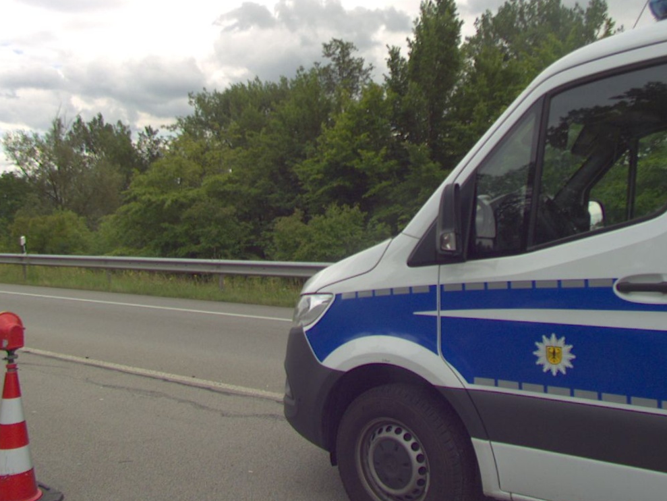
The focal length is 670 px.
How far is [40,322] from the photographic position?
10624 mm

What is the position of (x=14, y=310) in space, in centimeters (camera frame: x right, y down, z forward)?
(-606, 110, 1242)

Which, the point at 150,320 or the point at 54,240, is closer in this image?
the point at 150,320

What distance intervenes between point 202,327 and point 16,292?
8.32 m

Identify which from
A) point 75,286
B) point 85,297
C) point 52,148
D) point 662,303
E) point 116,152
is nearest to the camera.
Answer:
point 662,303

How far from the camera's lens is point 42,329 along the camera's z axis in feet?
33.0

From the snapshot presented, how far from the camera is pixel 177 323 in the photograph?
10646mm

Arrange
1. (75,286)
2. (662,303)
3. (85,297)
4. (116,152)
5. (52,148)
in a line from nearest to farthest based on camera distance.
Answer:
1. (662,303)
2. (85,297)
3. (75,286)
4. (52,148)
5. (116,152)

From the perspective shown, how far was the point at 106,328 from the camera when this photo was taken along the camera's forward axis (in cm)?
1011

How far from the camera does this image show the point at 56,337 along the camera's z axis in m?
9.33

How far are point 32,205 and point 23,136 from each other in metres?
7.18

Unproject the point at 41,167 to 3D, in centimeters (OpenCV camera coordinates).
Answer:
(-2191, -599, 4882)

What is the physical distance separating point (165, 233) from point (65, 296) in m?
5.81

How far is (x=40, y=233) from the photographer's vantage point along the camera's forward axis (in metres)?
25.4

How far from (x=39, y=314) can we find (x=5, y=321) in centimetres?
88

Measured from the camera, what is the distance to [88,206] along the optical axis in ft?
164

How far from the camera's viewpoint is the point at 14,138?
49.9 m

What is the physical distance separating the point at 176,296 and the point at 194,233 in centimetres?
665

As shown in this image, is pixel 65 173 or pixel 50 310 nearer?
pixel 50 310

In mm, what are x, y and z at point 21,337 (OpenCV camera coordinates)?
(-4401, 1181, 9250)

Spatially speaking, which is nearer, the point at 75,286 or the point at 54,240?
the point at 75,286

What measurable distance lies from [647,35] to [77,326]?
9.44 metres

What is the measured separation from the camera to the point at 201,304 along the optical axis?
13144mm
